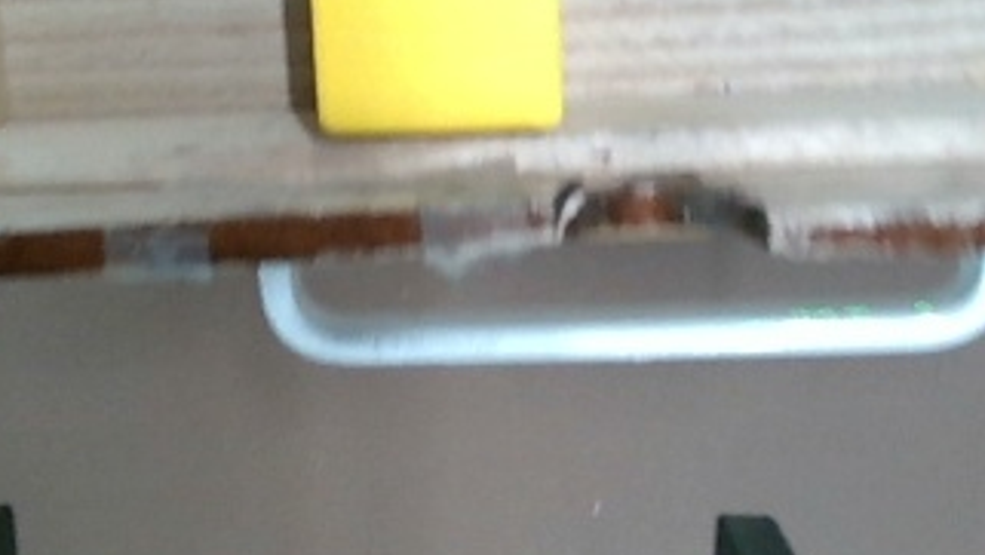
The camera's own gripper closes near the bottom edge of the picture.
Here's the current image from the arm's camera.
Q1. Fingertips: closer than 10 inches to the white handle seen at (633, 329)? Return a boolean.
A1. true

